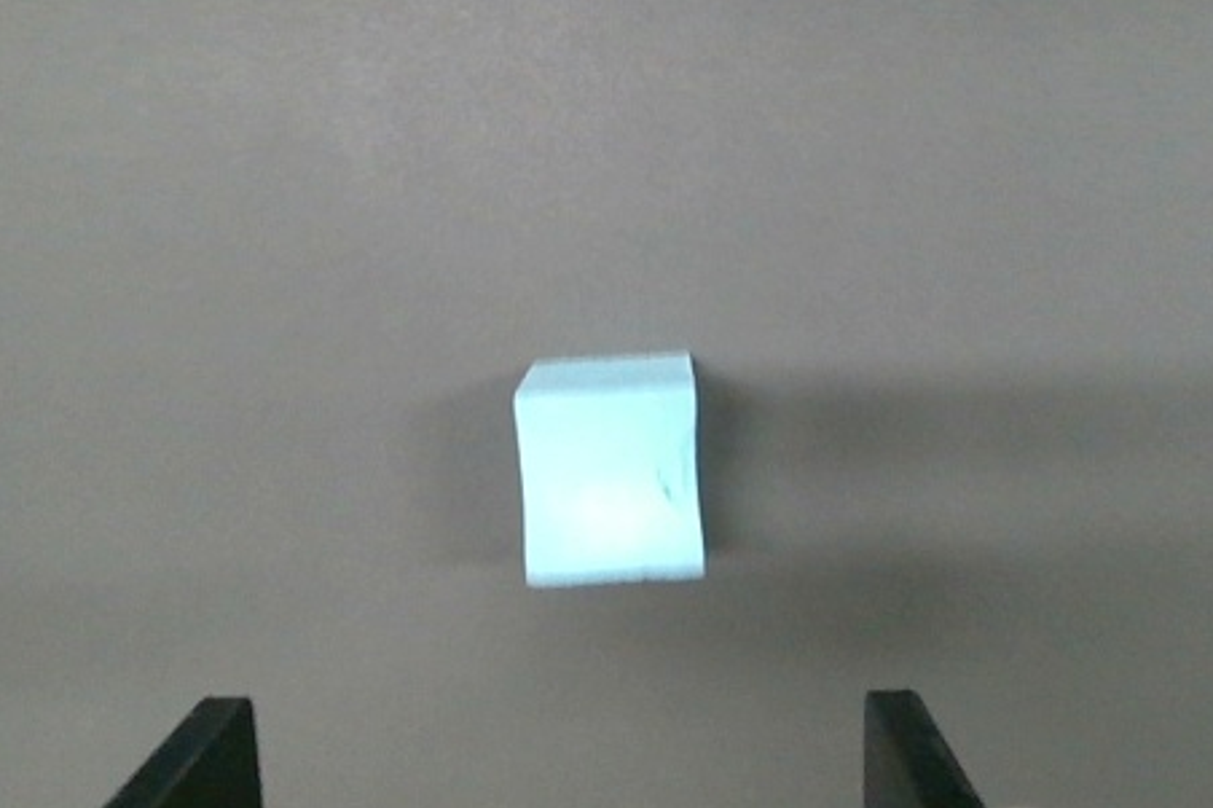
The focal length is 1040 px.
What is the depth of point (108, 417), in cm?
38.6
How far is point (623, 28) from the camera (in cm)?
35.9
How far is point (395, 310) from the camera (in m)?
0.38
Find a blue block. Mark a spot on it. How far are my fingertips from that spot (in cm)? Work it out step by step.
Where the fingertips would meet: at (565, 762), depth ≈ 16.4 cm
Blue block: at (602, 422), depth ≈ 32.1 cm
Forward = object depth - fingertip depth = 32.1 - 16.4 = 15.7 cm
Right of the fingertips ≈ 0.2 cm
Down from the fingertips ≈ -4.6 cm
Total distance = √(forward² + right² + down²) = √(15.7² + 0.2² + (-4.6)²) = 16.4 cm
